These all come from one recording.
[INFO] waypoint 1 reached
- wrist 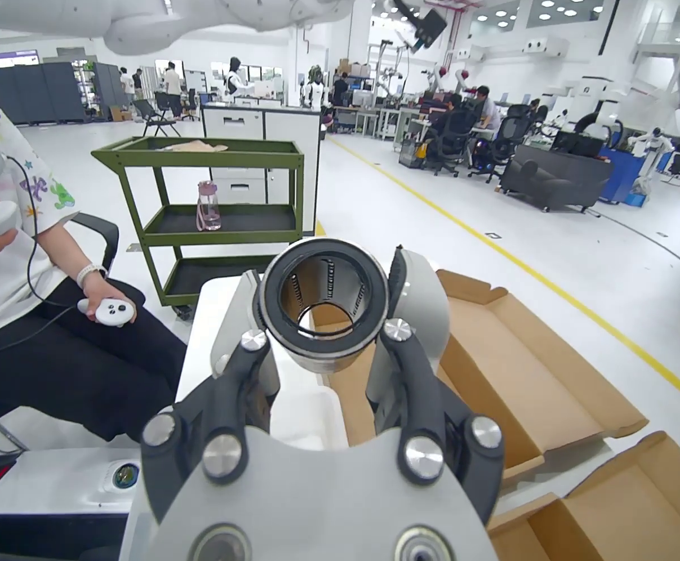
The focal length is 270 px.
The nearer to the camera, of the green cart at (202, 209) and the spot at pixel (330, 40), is the green cart at (202, 209).
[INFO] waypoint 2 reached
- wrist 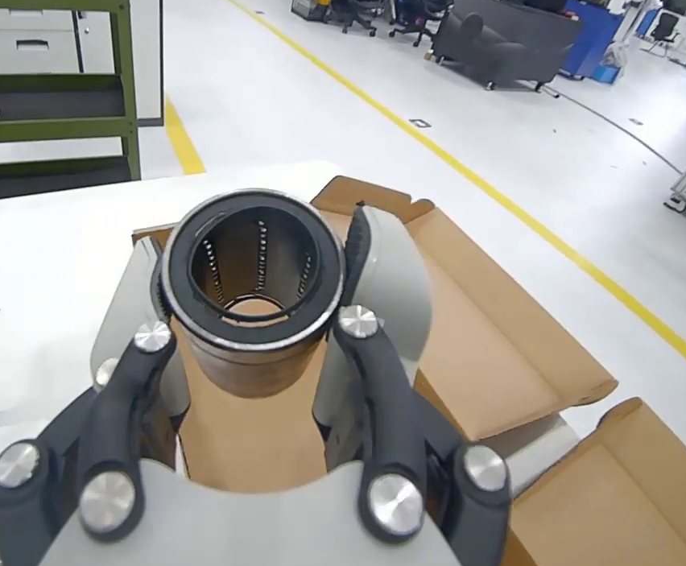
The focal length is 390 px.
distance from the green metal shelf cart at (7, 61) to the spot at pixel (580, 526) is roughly 212.1 centimetres
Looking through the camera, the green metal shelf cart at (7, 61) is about 125.2 centimetres away.
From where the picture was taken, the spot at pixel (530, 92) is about 322.2 centimetres away.
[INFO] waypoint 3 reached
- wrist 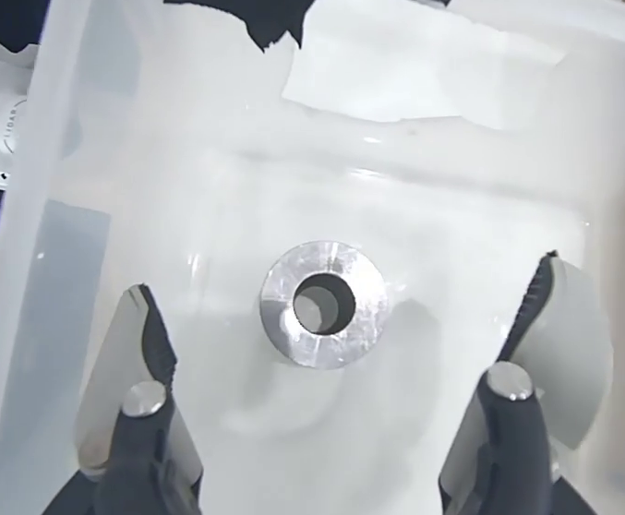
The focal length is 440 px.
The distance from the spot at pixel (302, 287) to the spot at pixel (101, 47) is 7.7 centimetres.
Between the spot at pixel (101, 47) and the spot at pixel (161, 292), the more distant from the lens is the spot at pixel (161, 292).
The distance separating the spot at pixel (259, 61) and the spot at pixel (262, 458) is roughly 14.2 centimetres.
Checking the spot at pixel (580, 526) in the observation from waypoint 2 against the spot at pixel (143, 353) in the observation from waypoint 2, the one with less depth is the spot at pixel (143, 353) in the observation from waypoint 2.
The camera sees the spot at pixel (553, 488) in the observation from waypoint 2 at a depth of 34.7 centimetres.
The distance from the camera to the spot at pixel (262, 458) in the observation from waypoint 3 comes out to 17.1 centimetres.
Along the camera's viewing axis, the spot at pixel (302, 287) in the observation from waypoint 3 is 13.4 centimetres out.
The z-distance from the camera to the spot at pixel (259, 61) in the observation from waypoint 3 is 13.1 centimetres.
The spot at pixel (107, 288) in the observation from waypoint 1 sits 58.7 centimetres from the camera.
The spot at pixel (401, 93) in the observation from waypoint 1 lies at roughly 522.7 centimetres from the camera.
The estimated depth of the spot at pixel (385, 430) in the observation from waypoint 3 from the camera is 17.4 centimetres.
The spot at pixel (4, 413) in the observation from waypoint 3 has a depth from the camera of 8.1 centimetres.
